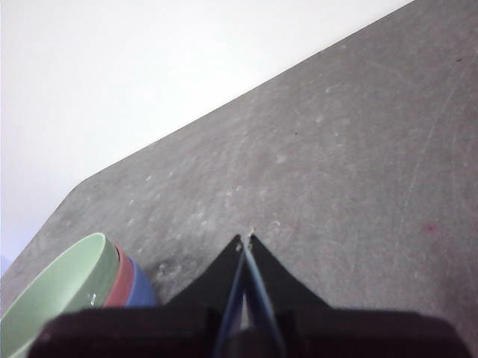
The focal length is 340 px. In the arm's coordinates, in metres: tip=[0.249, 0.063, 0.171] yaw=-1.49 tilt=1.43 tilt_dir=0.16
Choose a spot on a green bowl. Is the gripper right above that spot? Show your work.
Green bowl: pixel (56, 286)
Spot straight below the gripper: below the picture
Error right in the picture ≈ -0.301 m
Error up in the picture ≈ 0.175 m
Picture right, in the arm's axes = (cos(yaw), sin(yaw)) = (cos(-1.49), sin(-1.49)) = (0.081, -0.997)
Picture up, in the arm's axes = (-sin(yaw), cos(yaw)) = (0.997, 0.081)
Move = error right · picture right + error up · picture up = -0.301 · (0.081, -0.997) + 0.175 · (0.997, 0.081) = (0.150, 0.314) m
New position = tip + move = (0.249, 0.063) + (0.150, 0.314) = (0.399, 0.377) m
Distance to move = √(0.150² + 0.314²) = 0.348 m
Lined up (within 0.02 m)? 0.348 ≥ 0.02, so no
